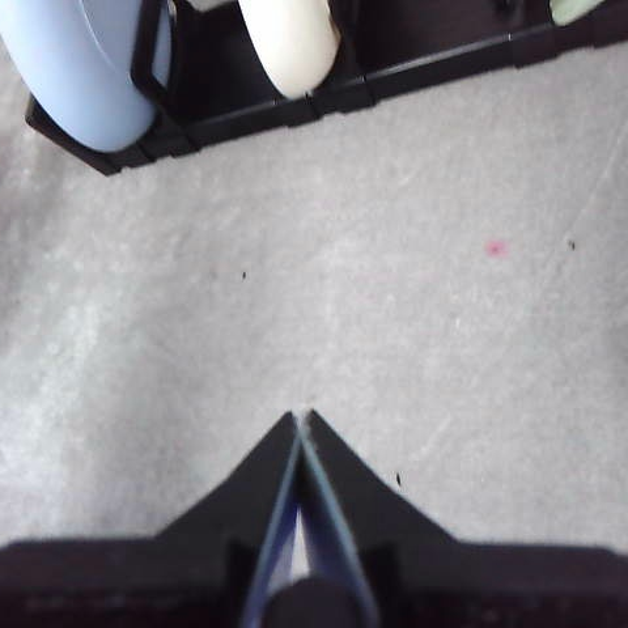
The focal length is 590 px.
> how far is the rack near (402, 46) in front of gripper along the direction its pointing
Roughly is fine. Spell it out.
Thirty centimetres.
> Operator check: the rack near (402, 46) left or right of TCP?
Right.
